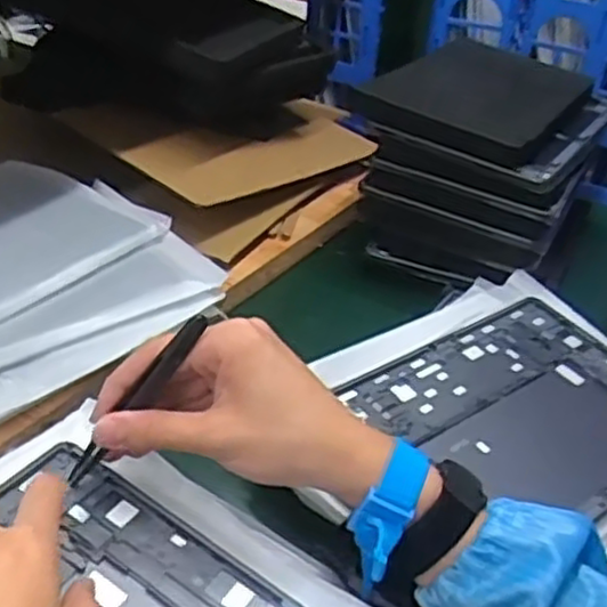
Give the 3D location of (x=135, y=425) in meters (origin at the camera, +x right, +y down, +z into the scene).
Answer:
(-0.080, 0.058, 0.384)

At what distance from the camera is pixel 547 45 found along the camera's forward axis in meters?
0.842

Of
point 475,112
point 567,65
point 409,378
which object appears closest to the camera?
point 409,378

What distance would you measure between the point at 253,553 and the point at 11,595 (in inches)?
5.73

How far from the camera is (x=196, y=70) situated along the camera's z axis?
2.183 feet

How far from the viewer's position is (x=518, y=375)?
0.581 meters

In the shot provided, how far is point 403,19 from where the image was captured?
925mm

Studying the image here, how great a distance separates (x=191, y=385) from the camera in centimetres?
42.1

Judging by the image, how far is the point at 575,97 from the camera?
0.740 metres

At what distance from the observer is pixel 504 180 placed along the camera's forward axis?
2.071 feet

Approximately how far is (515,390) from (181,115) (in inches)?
15.99

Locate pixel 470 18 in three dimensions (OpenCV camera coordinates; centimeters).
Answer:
(18.9, -32.2, 88.5)

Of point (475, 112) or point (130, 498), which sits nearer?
point (130, 498)

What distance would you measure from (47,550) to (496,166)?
0.461 meters

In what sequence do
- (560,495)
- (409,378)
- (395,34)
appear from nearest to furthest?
1. (560,495)
2. (409,378)
3. (395,34)

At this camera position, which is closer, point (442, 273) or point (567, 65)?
point (442, 273)

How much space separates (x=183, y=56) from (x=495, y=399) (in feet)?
1.239

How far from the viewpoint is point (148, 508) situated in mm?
408

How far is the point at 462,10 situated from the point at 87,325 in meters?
0.584

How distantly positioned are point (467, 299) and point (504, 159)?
117 mm

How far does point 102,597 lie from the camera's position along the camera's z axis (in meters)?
0.368

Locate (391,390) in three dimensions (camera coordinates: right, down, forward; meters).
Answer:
(0.061, 0.060, 0.546)

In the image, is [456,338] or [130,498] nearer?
[130,498]
